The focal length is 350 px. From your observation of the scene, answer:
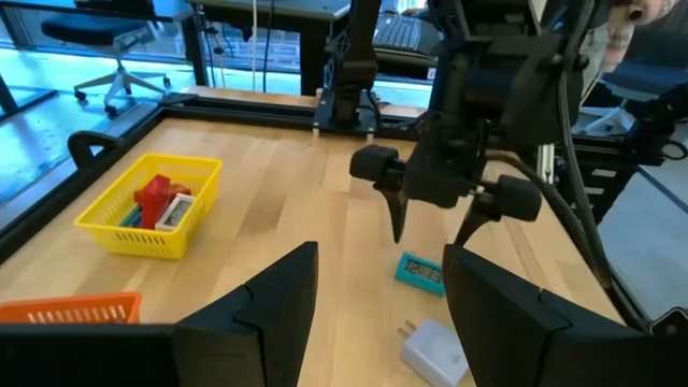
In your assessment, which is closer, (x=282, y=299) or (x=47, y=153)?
(x=282, y=299)

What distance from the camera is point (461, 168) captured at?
0.288 metres

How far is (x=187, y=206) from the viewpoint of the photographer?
443 mm

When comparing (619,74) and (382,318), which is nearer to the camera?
(382,318)

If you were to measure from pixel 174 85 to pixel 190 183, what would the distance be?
2.835 m

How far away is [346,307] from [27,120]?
2980mm

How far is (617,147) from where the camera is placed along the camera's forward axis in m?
0.705

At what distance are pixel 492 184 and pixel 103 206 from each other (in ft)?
1.442

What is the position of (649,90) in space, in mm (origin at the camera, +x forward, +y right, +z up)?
(2530, 2224, 781)

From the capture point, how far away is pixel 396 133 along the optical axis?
2.282 feet

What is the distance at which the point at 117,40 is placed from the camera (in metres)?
2.348

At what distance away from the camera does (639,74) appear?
2.580 m

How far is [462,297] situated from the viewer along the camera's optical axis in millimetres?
90

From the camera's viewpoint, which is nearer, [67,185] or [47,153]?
[67,185]

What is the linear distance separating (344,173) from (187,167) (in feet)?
0.797

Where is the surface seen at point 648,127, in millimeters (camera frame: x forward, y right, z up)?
(661, 579, 134)

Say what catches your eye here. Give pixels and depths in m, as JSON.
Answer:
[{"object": "clock", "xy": [419, 272], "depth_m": 0.415}]

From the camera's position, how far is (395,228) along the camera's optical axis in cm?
40.0
